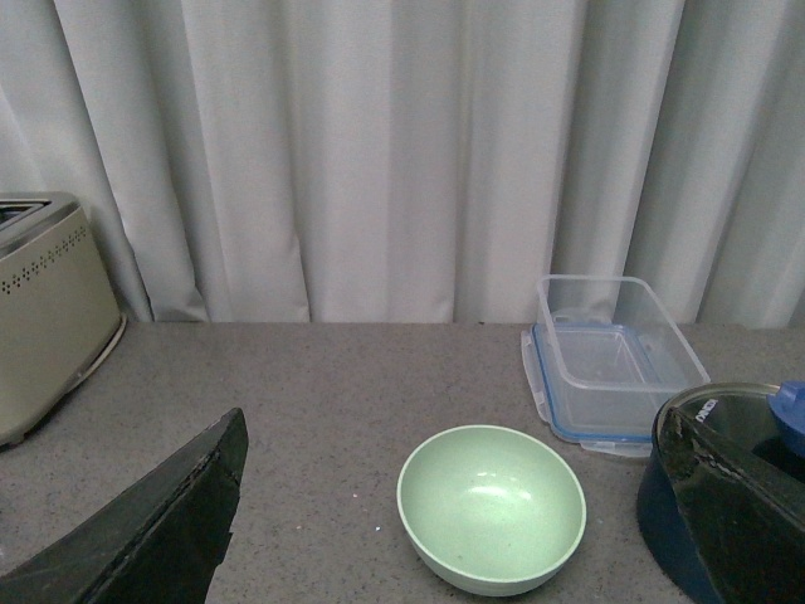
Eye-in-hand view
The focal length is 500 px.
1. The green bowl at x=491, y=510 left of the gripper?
No.
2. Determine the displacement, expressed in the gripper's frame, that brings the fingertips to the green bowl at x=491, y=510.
Right by 0.064 m, down by 0.279 m, forward by 0.196 m.
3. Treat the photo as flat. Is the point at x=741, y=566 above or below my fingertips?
Below.
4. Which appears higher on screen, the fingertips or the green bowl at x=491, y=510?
The fingertips.
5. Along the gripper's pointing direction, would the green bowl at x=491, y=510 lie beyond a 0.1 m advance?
Yes.
